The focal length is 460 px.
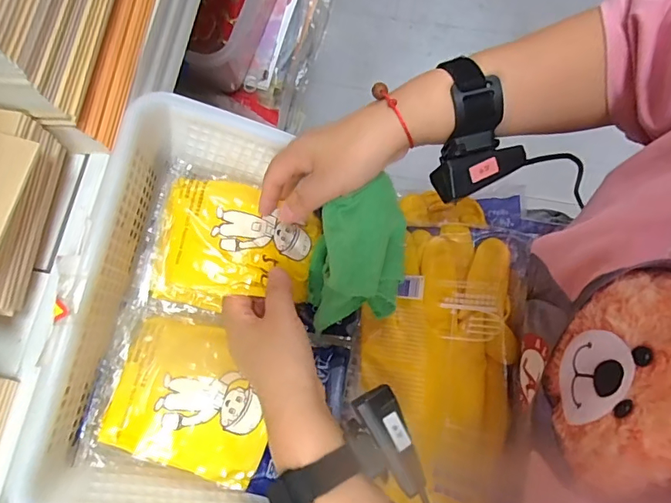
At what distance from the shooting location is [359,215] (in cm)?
36.4

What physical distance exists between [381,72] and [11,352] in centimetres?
96.0

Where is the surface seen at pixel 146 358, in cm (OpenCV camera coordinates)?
(-16.6, 9.4, 40.4)

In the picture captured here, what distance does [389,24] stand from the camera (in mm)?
1107

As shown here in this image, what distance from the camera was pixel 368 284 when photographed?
38.0cm

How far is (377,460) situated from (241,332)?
0.446 ft

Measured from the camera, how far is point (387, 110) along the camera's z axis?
342mm

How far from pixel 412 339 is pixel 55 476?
11.84 inches

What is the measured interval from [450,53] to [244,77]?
1.849 ft

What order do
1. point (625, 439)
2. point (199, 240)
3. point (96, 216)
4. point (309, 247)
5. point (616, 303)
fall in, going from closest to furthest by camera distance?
point (625, 439) < point (616, 303) < point (96, 216) < point (199, 240) < point (309, 247)

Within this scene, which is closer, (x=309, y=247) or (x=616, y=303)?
(x=616, y=303)

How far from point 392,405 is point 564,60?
10.74 inches

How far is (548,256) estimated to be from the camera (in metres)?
0.28

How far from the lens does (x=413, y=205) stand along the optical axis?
43.8 centimetres

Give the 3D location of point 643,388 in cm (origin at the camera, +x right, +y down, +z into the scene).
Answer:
(13.0, 5.8, 19.5)

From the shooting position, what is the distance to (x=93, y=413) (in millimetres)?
388

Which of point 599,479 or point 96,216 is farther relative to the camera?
point 96,216

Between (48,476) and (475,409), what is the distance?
0.33 metres

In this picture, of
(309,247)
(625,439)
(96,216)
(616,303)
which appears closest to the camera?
(625,439)

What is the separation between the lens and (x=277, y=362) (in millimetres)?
337

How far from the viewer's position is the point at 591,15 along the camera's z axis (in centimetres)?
32.5

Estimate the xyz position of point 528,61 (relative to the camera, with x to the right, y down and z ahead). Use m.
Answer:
(0.139, -0.137, 0.333)

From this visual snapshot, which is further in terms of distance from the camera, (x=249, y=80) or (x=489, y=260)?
(x=249, y=80)
